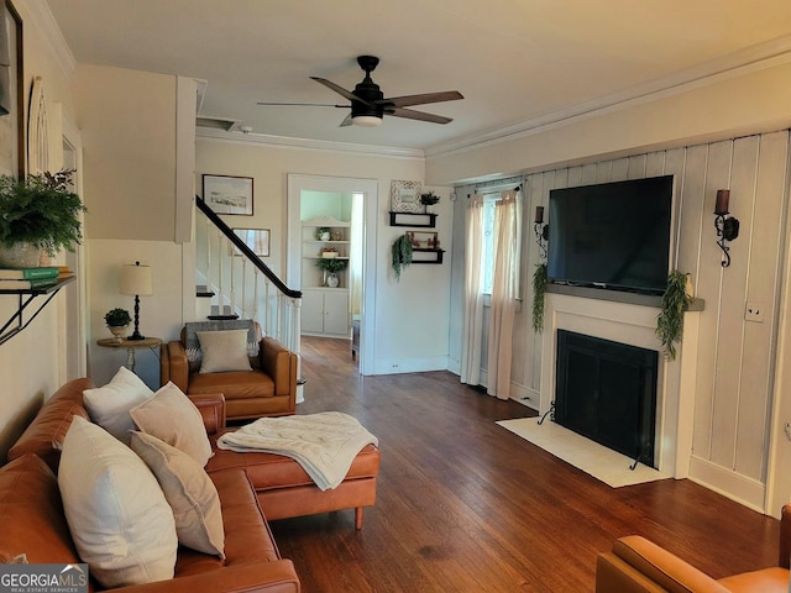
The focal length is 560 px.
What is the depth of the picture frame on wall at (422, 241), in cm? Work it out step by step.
Opposite edges: (405, 233), (438, 234)
Actual size ≈ 38.4 cm
Apparent size = √((438 - 405)² + (234 - 233)²) = 33 px
Distance = focal length × actual size / apparent size = 560 × 38.4 / 33 = 651.6 cm
